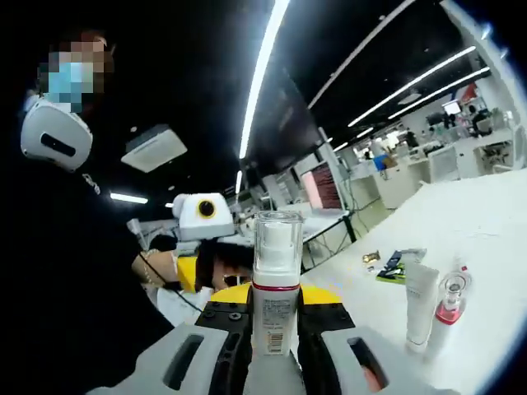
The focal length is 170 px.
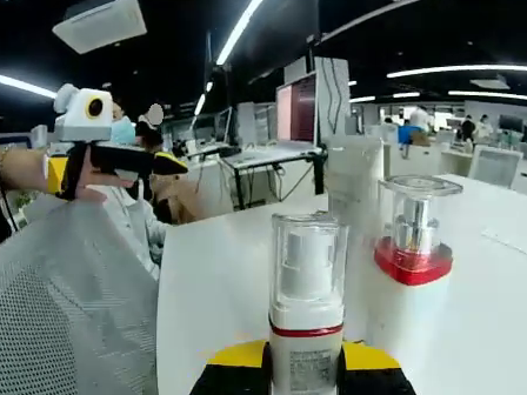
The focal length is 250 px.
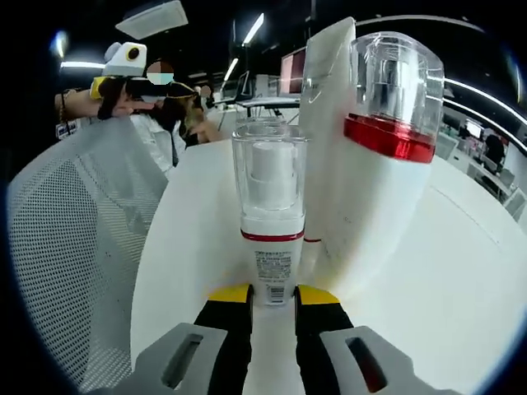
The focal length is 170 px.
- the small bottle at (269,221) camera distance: 0.2 ft.
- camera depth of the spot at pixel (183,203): 0.8 ft.
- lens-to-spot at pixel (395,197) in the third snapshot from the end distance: 8.0 ft.
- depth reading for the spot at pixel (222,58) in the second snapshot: 13.6 ft.
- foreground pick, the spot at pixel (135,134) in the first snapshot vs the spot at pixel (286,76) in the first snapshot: The spot at pixel (286,76) in the first snapshot.
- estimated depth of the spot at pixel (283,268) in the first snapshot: 0.3 ft.
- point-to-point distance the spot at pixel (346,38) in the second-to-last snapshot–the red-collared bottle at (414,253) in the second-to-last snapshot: 15.6 ft.
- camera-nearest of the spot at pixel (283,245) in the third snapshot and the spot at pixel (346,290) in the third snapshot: The spot at pixel (283,245) in the third snapshot.
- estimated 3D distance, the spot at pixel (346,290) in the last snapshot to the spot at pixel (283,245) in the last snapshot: 0.2 ft.
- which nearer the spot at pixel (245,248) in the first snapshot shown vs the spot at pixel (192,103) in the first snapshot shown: The spot at pixel (245,248) in the first snapshot shown.
